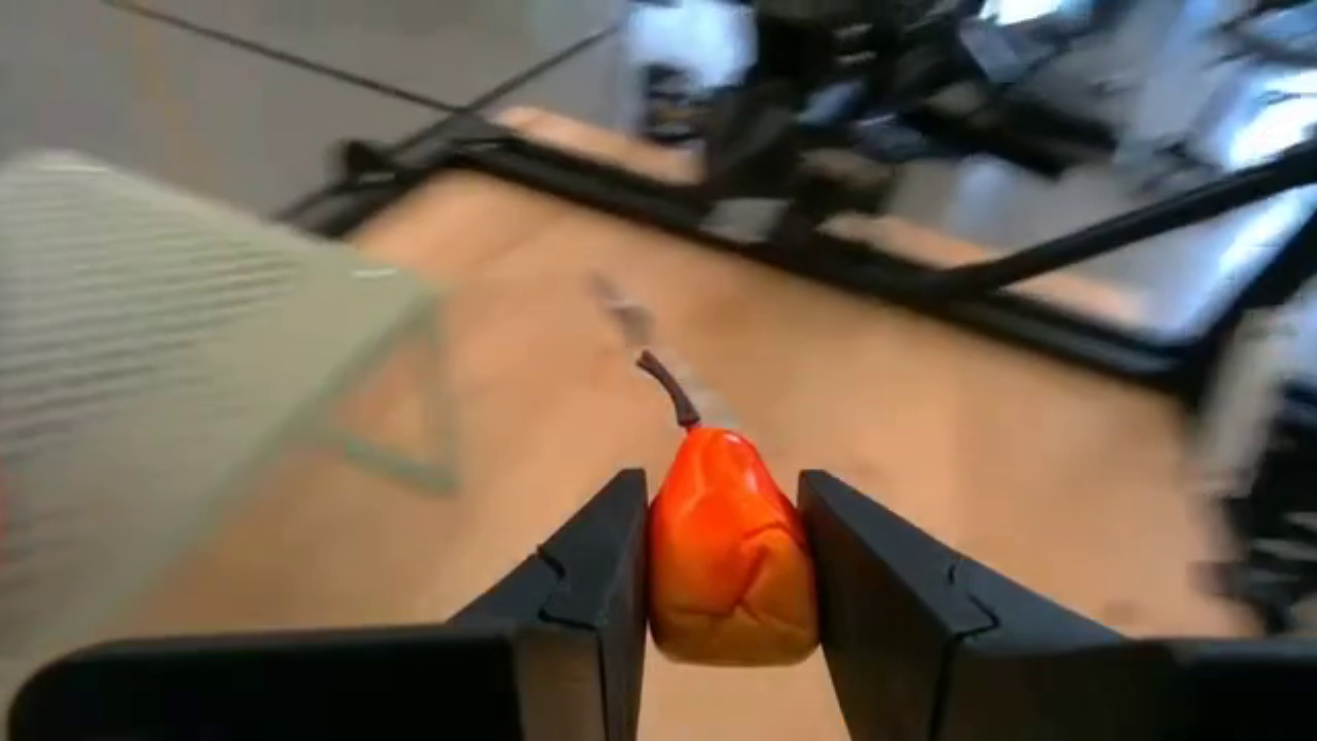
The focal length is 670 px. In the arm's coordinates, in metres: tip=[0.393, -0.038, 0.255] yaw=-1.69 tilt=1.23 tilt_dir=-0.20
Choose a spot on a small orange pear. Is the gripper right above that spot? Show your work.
Small orange pear: pixel (725, 550)
Going straight down, the gripper lands at: (725, 493)
Offset right in the image ≈ -0.004 m
Offset up in the image ≈ -0.018 m
Image right, in the arm's axes = (cos(yaw), sin(yaw)) = (cos(-1.69), sin(-1.69)) = (-0.119, -0.993)
Image up, in the arm's axes = (-sin(yaw), cos(yaw)) = (0.993, -0.119)
Move = offset right * image right + offset up * image up = -0.004 * (-0.119, -0.993) + (-0.018) * (0.993, -0.119) = (-0.017, 0.006) m
Goal = tip + move = (0.393, -0.038) + (-0.017, 0.006) = (0.376, -0.032) m
Length of the move = sqrt((-0.017)^2 + 0.006^2) = 0.018 m
Lined up (within 0.02 m)? 0.018 < 0.02, so yes
